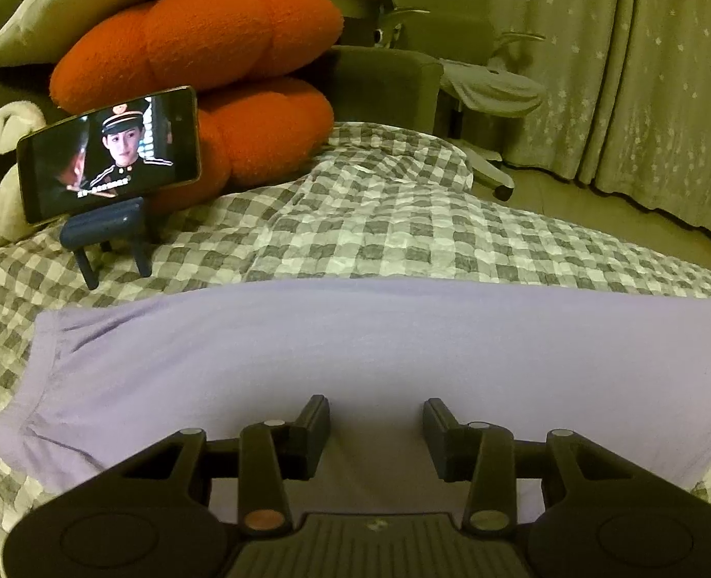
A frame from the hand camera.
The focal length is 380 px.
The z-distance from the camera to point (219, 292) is 9 inches.
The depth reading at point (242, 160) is 14 inches.
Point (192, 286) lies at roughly 10 inches from the camera.
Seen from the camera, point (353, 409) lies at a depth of 6 inches.
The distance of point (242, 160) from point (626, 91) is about 68 inches.
